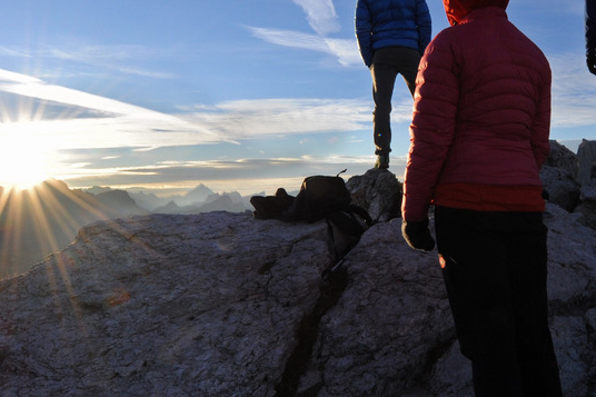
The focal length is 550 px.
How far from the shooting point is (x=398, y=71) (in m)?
9.12

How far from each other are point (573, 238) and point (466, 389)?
2.33 metres

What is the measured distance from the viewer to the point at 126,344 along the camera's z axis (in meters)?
5.70

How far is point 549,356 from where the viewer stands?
3.47m

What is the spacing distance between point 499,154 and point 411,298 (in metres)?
2.51

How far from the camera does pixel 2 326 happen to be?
603 cm

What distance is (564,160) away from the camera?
9053 millimetres

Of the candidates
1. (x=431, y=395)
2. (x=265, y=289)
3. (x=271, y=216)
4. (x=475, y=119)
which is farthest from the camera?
(x=271, y=216)

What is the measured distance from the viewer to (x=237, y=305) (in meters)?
5.75

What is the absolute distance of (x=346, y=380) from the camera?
5294mm

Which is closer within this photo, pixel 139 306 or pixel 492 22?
pixel 492 22

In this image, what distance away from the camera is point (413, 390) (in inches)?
203

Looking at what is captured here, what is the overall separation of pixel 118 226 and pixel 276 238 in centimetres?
170

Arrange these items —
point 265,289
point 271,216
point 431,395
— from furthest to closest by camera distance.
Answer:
1. point 271,216
2. point 265,289
3. point 431,395

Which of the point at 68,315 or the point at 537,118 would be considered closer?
the point at 537,118

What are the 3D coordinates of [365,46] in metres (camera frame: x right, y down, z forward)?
(1.19, -2.65, 9.27)

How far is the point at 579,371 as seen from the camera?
4.60 m

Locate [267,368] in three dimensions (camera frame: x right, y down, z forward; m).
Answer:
(-0.17, 1.48, 5.44)

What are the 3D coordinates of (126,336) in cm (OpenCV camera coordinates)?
(-138, 116, 574)

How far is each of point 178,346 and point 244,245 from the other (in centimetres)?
114

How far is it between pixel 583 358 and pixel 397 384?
1719 mm

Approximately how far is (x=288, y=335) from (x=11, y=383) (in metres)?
2.22
